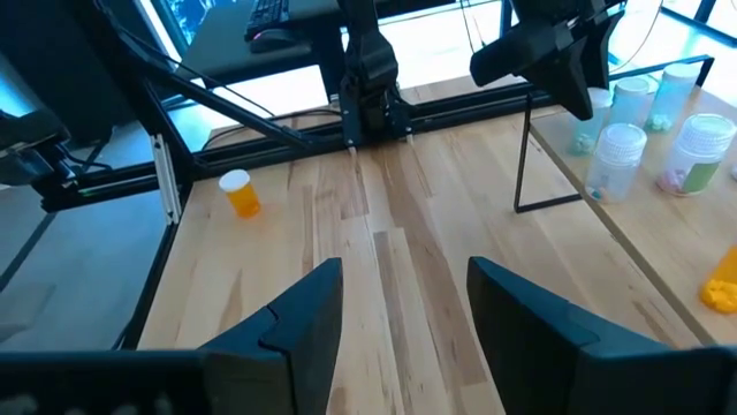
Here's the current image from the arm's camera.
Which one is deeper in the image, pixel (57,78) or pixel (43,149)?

pixel (57,78)

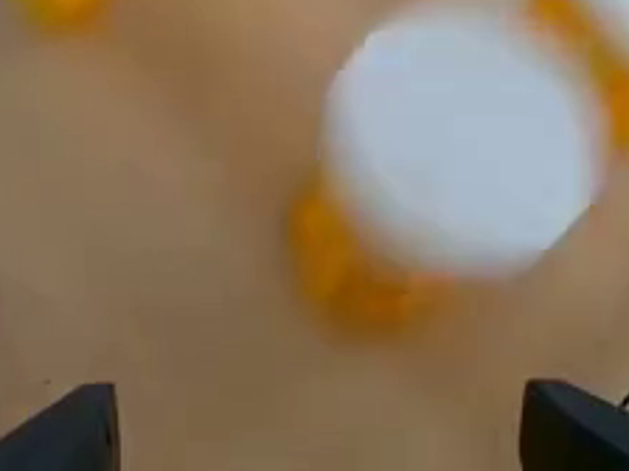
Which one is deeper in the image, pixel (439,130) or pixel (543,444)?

pixel (439,130)

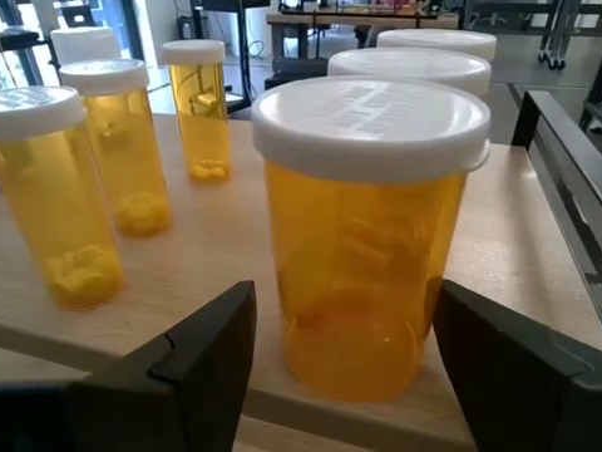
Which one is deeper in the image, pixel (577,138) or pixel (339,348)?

pixel (577,138)

